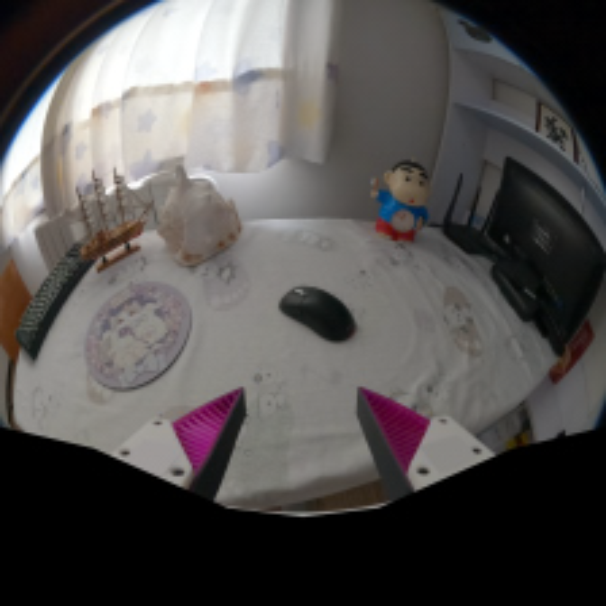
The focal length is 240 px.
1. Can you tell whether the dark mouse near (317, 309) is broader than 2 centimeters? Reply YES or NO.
YES
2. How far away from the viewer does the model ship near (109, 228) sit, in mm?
376 millimeters
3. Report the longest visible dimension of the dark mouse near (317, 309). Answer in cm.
11.5 centimeters
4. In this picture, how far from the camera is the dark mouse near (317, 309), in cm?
35.5 centimeters
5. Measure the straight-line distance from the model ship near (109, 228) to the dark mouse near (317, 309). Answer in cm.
49.5 centimeters
